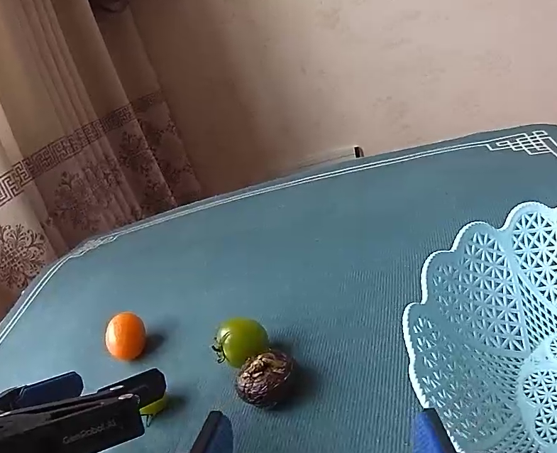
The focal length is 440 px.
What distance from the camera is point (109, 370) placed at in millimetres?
346

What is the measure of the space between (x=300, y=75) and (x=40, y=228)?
988 mm

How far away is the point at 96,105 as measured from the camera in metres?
1.109

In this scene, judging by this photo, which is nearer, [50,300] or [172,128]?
[50,300]

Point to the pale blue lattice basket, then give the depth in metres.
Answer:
(476, 294), 0.220 metres

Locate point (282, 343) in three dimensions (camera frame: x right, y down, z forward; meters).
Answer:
(0.003, 0.082, 0.302)

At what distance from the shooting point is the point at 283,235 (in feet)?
1.486

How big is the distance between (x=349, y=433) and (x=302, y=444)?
2.7 centimetres

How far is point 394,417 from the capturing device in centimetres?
21.2

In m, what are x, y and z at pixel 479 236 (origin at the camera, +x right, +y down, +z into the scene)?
(0.113, 0.002, 0.229)

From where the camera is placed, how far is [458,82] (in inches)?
52.56

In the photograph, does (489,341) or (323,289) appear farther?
(323,289)

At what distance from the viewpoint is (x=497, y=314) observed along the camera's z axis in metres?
0.218

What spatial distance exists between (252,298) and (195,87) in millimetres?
1281

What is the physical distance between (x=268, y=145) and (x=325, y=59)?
1.211 ft

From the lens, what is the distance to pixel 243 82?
1462 mm

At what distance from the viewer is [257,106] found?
4.900 feet

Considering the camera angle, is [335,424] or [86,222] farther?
[86,222]
